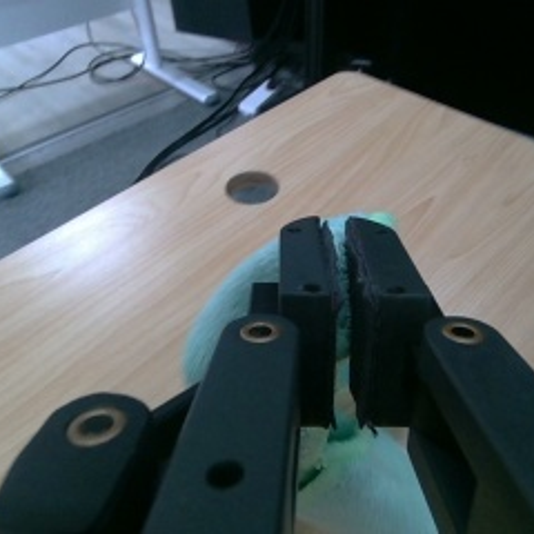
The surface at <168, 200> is 0.0 in above the tabletop.
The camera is 11.0 in above the tabletop.
